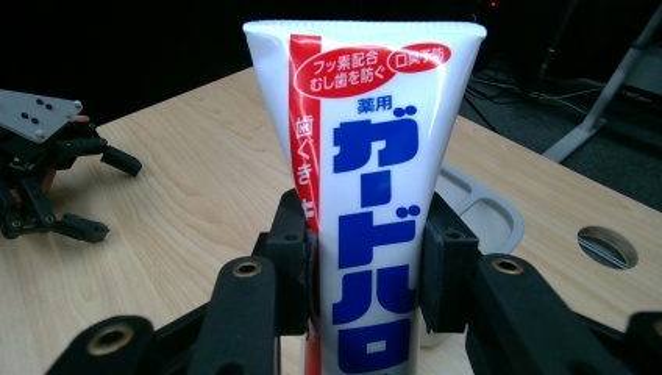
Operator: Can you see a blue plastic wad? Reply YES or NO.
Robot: NO
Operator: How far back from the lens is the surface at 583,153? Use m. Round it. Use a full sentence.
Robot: The surface at 583,153 sits 1.46 m from the camera.
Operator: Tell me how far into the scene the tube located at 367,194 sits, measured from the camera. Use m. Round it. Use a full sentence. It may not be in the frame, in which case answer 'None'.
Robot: The distance from the camera to the tube located at 367,194 is 0.08 m.
